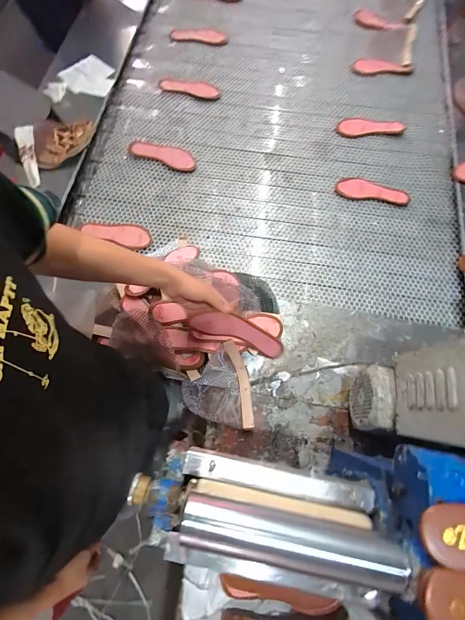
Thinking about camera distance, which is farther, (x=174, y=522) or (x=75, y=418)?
(x=174, y=522)

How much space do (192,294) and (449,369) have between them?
0.425 meters

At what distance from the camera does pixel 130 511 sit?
122.1 cm

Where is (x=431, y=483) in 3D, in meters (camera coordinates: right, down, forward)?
(0.233, 0.203, 0.331)

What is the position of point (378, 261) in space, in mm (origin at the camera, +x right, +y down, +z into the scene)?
(438, -144, 846)

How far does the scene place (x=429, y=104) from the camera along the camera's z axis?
38.81 inches

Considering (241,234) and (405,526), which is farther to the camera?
(241,234)

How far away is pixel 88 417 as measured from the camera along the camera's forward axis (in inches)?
12.22

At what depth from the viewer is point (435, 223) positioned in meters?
0.871

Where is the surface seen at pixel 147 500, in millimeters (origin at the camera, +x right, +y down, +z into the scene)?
(-114, 256, 380)

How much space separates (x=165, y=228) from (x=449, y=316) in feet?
2.847

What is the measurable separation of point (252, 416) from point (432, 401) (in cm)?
34.7

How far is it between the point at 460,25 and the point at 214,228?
53.24 inches

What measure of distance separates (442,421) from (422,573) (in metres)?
0.190

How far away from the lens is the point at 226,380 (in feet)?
2.223

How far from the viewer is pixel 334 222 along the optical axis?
2.907 ft

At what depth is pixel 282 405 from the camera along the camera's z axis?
66.6 centimetres

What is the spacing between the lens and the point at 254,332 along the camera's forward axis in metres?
0.600

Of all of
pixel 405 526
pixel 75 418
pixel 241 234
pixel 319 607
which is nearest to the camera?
pixel 75 418

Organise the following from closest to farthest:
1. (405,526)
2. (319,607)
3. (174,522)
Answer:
(405,526)
(174,522)
(319,607)

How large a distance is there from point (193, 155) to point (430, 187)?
30.69 inches

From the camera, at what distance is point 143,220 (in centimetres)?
89.0

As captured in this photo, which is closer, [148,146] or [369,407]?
[369,407]
